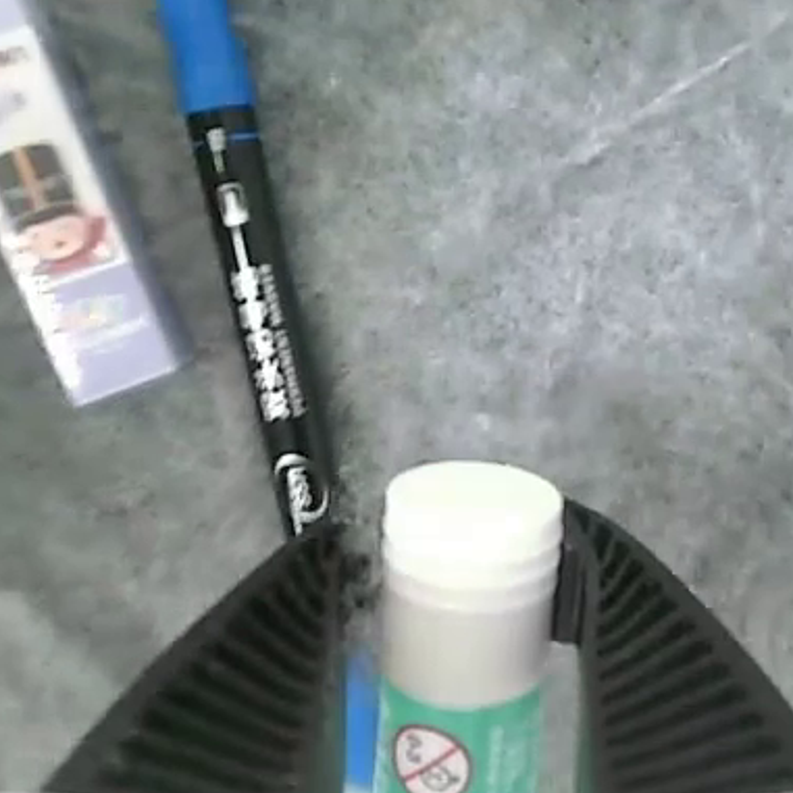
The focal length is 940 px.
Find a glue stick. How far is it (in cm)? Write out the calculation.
Pixel: (458, 706)
Endpoints: (381, 666), (541, 671)
Span in the image = sqrt((541 - 381)^2 + (671 - 666)^2) = 160 px
True span: about 2.0 cm
Distance from the camera = focal length * true span / span in the image = 940 * 2.0 / 160 = 11.8 cm
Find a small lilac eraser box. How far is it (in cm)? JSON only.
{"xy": [50, 190], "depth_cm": 14.0}
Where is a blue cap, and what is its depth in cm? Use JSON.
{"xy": [205, 32], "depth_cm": 14.6}
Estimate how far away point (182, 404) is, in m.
0.160
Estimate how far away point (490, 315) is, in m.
0.162
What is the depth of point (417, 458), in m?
0.165
